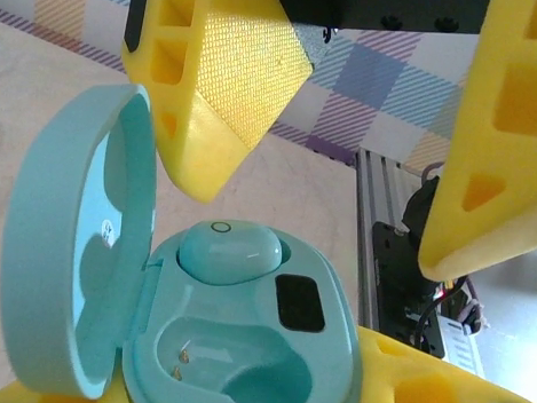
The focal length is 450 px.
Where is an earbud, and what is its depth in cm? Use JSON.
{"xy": [221, 252], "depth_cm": 8.7}
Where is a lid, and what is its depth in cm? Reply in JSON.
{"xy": [71, 163], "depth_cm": 5.7}
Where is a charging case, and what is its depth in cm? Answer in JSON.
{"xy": [242, 371], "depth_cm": 7.3}
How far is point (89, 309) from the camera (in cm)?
6.8
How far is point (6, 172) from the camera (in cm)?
47.0
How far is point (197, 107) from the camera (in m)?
0.097
